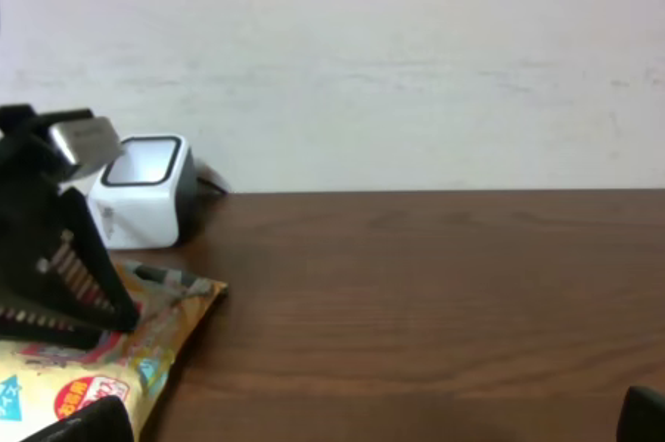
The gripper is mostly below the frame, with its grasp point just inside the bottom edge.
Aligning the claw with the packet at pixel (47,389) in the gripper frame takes 19cm to the left and 12cm down.
